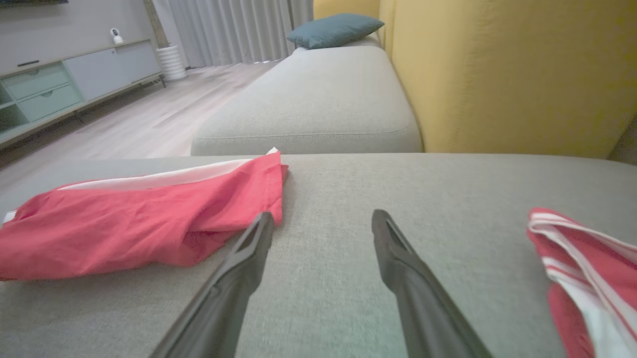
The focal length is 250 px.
<question>Looking at this photo, would you say pixel (298, 123) is nearer to the camera than pixel (273, 306)? Return JSON.</question>
<answer>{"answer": false}</answer>
<question>How far from the camera would you say pixel (165, 47) is? In cm, please. Return JSON.</question>
<answer>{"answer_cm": 275.5}</answer>
<question>Checking: how far is pixel (327, 12) from pixel (273, 306)? In cm, please. Return JSON.</question>
<answer>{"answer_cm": 282.1}</answer>
